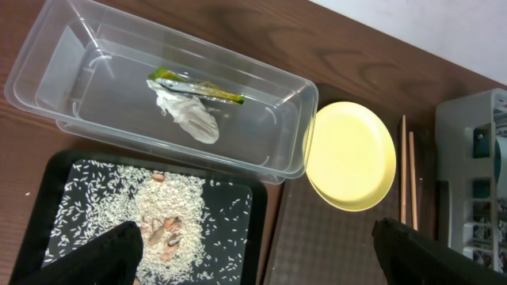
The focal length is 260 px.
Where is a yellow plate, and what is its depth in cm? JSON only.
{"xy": [351, 167], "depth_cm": 45.1}
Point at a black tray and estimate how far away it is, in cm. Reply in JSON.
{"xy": [36, 241], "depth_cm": 29.9}
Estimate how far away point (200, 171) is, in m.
0.37
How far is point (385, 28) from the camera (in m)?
0.52
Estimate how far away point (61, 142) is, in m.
0.33
